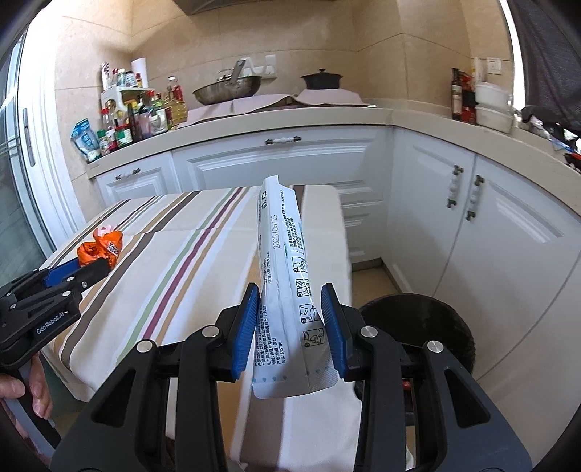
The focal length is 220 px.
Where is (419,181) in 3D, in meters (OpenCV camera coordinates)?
(0.419, -0.172, 0.634)

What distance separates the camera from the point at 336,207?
422mm

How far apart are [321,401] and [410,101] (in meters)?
0.978

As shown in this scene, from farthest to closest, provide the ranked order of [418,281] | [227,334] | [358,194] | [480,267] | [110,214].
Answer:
1. [358,194]
2. [418,281]
3. [110,214]
4. [480,267]
5. [227,334]

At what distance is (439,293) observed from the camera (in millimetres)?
586

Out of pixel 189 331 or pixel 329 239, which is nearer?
pixel 189 331

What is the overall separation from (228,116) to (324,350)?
0.752 metres

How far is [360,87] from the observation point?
1057 mm

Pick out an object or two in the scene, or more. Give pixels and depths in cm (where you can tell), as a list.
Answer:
- black trash bin [417, 326]: 41.5 cm
- sliding door [18, 163]
- long white printed packet [287, 276]: 10.9 cm

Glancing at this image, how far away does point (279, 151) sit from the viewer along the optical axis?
0.716 m

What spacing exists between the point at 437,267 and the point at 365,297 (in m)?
0.413

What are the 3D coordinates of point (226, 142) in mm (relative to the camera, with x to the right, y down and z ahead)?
(-212, -301, 673)

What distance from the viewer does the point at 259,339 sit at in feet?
0.331

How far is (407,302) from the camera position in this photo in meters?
0.421

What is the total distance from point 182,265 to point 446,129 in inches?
25.66

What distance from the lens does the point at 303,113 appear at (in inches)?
25.20

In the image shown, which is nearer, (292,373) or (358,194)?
(292,373)

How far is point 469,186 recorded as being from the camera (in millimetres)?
413
